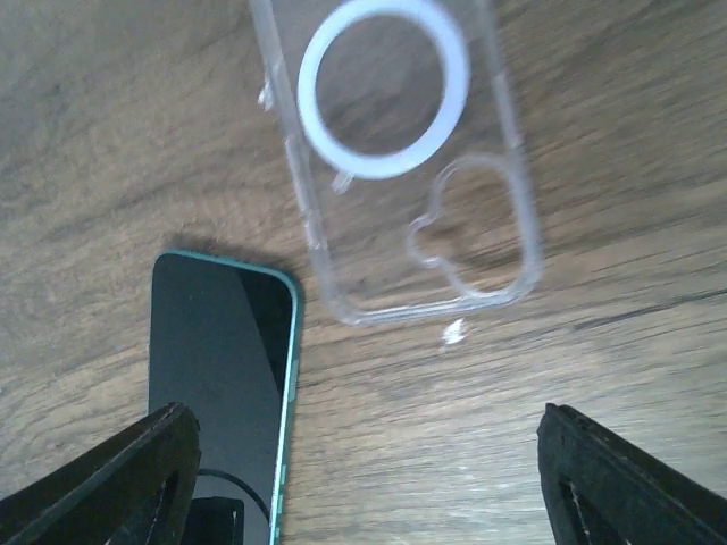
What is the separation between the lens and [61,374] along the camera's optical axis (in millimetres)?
237

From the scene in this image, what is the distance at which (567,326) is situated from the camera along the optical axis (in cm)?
14.0

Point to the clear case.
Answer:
(393, 172)

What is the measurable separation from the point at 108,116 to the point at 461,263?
168 millimetres

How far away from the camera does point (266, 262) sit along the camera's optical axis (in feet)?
0.582

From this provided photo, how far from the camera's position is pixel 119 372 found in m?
0.219

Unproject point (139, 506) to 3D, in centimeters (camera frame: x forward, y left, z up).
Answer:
(7.1, 3.6, -3.8)

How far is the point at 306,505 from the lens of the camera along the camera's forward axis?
190 millimetres

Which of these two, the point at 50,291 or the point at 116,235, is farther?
the point at 50,291

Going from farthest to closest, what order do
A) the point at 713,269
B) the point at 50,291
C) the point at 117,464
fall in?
the point at 50,291
the point at 713,269
the point at 117,464

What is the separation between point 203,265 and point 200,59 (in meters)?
0.082

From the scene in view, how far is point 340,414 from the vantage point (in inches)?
6.94

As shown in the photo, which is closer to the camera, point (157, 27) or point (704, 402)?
point (704, 402)

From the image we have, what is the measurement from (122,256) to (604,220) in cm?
20.0

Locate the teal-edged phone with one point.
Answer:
(222, 375)

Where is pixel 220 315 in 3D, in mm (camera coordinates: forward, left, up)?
(183, 58, -18)

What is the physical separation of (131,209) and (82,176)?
0.033 metres

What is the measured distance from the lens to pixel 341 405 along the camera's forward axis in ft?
0.576

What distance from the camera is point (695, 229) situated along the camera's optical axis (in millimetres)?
124
